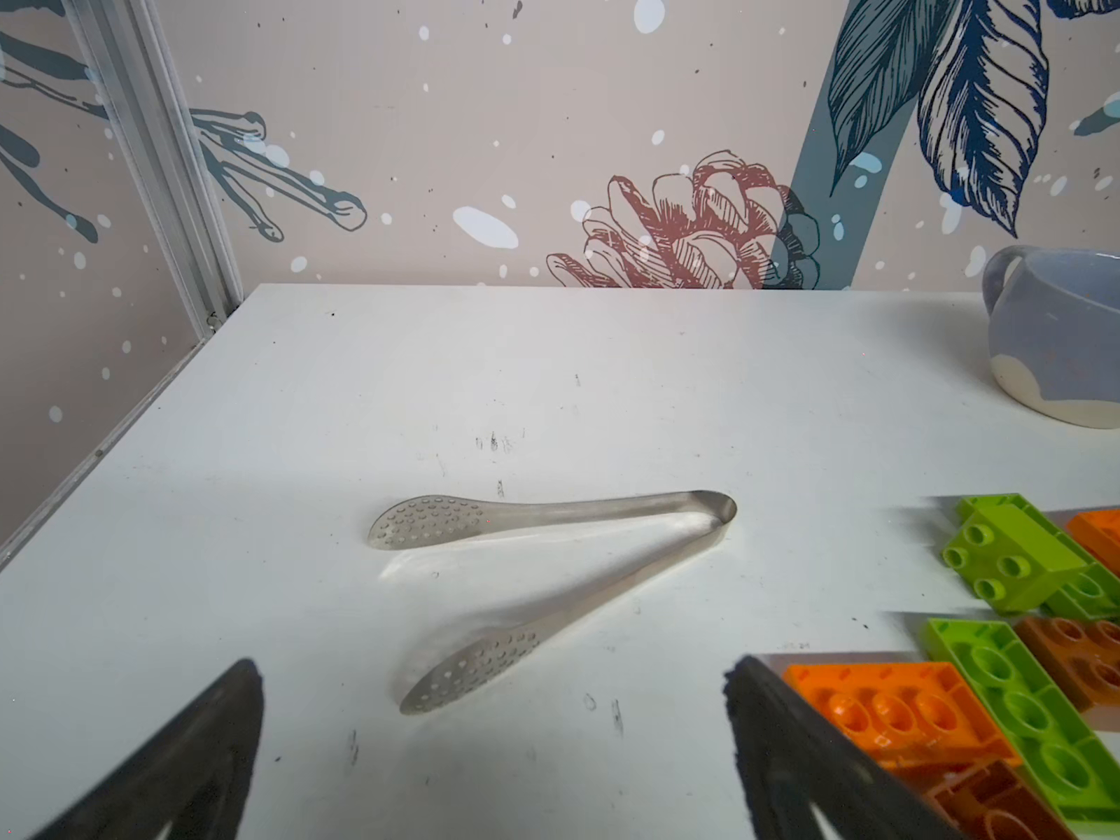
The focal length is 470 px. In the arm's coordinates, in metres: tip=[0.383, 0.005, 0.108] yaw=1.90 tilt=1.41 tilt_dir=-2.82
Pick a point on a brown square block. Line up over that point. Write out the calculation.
Brown square block: pixel (988, 803)
Spot straight below the gripper: below the image
Error right in the image ≈ 0.171 m
Error up in the image ≈ 0.008 m
Image right, in the arm's axes = (cos(yaw), sin(yaw)) = (cos(1.90), sin(1.90)) = (-0.323, 0.946)
Image up, in the arm's axes = (-sin(yaw), cos(yaw)) = (-0.946, -0.323)
Move = error right × image right + error up × image up = 0.171 × (-0.323, 0.946) + 0.008 × (-0.946, -0.323) = (-0.063, 0.159) m
New position = tip + move = (0.383, 0.005) + (-0.063, 0.159) = (0.320, 0.164) m
Length of the move = √((-0.063)² + 0.159²) = 0.171 m
Lined up already (within 0.02 m)? 0.171 ≥ 0.02, so no
